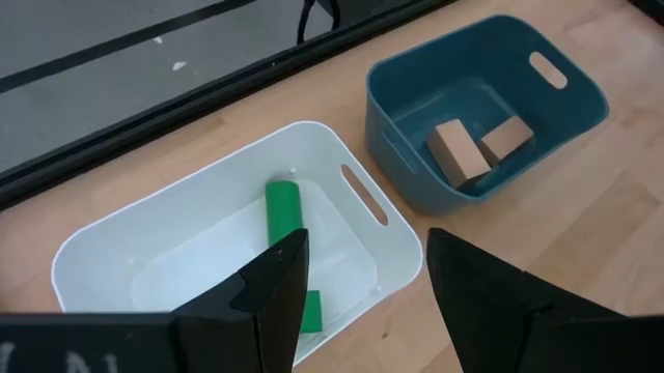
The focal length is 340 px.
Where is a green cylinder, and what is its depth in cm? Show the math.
Position in the image: (282, 190)
Opposite edges: (266, 212), (300, 210)
Apparent size = √((300 - 266)² + (212 - 210)²) = 34 px
True size ≈ 2.9 cm
Depth = focal length × true size / apparent size = 340 × 2.9 / 34 = 29.0 cm
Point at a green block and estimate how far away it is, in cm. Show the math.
Position in the image: (312, 319)
Opposite edges: (311, 290), (311, 332)
Apparent size = 332 - 290 = 42 px
True size ≈ 3.0 cm
Depth = focal length × true size / apparent size = 340 × 3.0 / 42 = 24.3 cm
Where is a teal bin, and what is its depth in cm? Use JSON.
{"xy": [464, 78], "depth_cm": 38.8}
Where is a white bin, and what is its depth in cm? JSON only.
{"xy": [150, 255], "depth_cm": 26.7}
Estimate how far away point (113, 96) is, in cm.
136.3
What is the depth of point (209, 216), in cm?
27.7
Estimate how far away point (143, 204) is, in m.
0.215
